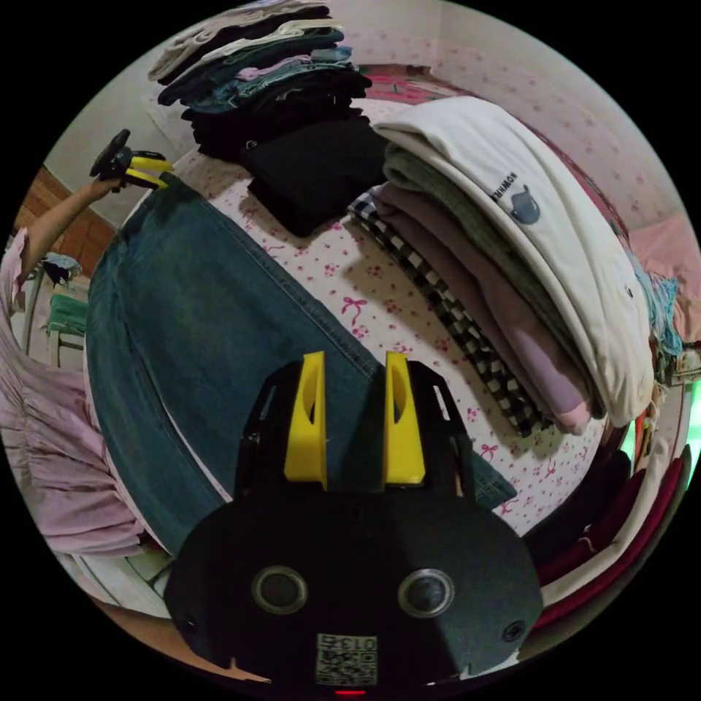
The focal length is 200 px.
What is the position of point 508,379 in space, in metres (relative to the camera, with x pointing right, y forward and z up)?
(0.176, 0.190, -0.027)

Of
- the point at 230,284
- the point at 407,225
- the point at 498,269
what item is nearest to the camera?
the point at 498,269

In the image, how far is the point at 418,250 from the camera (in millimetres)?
197

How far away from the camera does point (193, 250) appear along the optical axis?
24.3cm

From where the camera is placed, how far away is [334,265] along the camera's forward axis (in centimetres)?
24.5

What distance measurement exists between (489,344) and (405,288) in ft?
0.386

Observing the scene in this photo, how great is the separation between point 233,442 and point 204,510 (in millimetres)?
137

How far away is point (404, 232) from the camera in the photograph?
195mm

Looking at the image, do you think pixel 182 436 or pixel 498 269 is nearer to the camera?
pixel 498 269

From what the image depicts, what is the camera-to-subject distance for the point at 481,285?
16.0cm

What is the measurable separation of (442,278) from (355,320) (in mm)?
107

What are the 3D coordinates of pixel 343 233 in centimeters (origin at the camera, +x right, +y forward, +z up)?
(-1.2, 25.3, 16.7)

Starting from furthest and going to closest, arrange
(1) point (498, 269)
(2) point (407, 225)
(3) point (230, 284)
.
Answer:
(3) point (230, 284) > (2) point (407, 225) > (1) point (498, 269)

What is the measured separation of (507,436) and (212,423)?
374mm

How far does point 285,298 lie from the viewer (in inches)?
8.77

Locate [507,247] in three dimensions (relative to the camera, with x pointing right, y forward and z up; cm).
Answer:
(12.0, 11.7, 8.3)

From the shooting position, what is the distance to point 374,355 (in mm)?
227

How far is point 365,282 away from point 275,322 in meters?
0.117

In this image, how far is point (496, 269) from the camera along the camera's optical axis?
5.53 inches

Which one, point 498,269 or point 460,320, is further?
point 460,320

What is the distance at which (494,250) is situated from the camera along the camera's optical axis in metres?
0.128

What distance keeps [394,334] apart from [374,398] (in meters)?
0.076

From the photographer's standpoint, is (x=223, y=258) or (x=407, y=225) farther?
(x=223, y=258)
